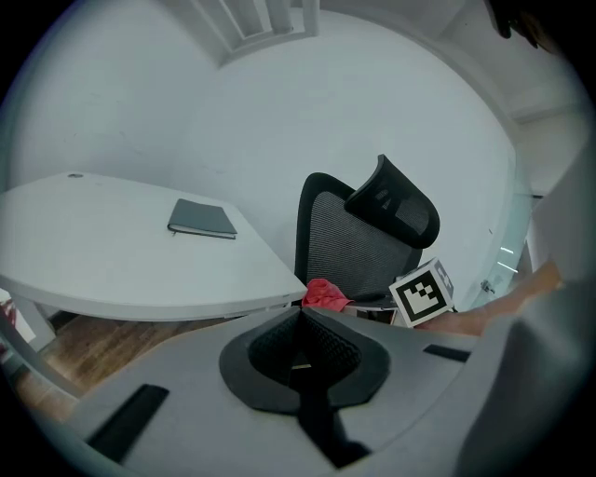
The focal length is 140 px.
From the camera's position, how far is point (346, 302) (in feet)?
0.795

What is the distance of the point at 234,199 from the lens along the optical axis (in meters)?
0.681

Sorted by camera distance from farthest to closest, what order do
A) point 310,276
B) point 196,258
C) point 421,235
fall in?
point 421,235 > point 310,276 > point 196,258

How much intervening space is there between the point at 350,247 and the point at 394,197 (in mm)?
180

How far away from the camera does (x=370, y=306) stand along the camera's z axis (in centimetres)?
19.8

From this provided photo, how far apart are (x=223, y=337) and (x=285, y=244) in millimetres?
656

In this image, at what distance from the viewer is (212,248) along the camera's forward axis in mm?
243

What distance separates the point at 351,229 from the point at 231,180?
64.3cm

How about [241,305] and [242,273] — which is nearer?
[241,305]

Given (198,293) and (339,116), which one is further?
(339,116)

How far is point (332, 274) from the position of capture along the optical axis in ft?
1.077

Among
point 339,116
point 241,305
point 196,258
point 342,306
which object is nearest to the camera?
point 241,305

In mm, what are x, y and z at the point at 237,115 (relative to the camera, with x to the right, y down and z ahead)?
(-335, -663, 577)

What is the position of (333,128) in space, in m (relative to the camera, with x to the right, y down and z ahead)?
(0.168, -0.533, 0.569)

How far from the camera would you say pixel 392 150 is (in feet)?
1.854

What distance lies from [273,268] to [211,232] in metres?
0.155

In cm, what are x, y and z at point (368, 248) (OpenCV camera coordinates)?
(18.8, 2.9, 36.0)

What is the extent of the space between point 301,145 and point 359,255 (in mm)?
568

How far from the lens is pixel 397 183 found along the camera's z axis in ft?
1.043

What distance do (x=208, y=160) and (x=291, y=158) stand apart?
471 mm

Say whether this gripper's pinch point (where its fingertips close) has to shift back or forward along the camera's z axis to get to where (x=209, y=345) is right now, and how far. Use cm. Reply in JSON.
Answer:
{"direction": "back", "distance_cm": 5.9}

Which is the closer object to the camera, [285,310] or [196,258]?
[285,310]

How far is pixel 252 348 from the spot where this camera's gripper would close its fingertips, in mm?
61

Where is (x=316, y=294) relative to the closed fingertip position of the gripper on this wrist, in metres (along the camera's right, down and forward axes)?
(0.025, 0.058, 0.151)

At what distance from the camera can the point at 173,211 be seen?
26.8 centimetres

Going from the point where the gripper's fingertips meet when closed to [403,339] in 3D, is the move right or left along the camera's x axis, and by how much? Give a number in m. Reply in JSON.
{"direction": "right", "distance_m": 0.045}

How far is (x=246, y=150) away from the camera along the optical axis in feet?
2.039
